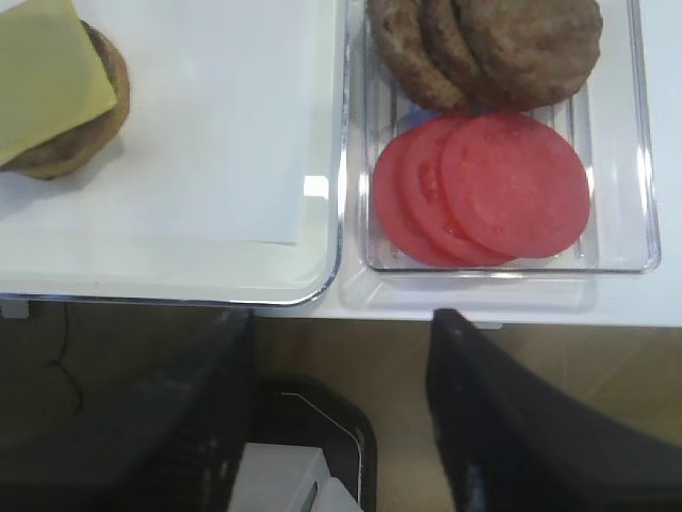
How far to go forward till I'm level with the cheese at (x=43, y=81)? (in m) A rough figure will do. About 0.18 m
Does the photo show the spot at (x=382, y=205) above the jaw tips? Yes
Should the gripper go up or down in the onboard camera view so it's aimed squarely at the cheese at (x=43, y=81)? Up
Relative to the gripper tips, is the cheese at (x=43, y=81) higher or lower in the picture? Higher
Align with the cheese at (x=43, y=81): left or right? Left
